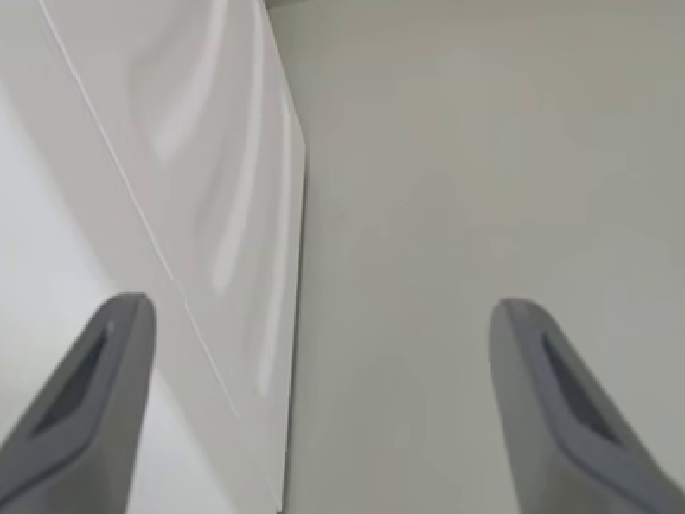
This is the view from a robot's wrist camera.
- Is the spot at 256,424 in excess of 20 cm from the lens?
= yep
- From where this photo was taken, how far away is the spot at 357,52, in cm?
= 93.4
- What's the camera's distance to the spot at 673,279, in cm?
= 60.9
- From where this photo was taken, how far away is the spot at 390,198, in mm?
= 741
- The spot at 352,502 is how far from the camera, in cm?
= 54.0
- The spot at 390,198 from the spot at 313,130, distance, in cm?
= 14.0
